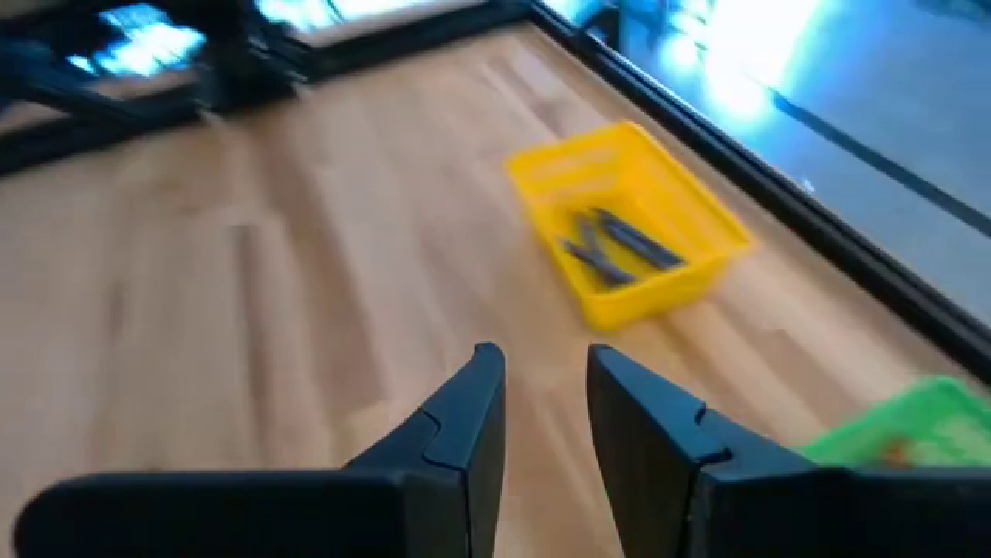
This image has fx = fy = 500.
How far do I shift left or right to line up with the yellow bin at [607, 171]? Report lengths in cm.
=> Right by 7.3 cm
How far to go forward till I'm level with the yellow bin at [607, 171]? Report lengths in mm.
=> 324 mm
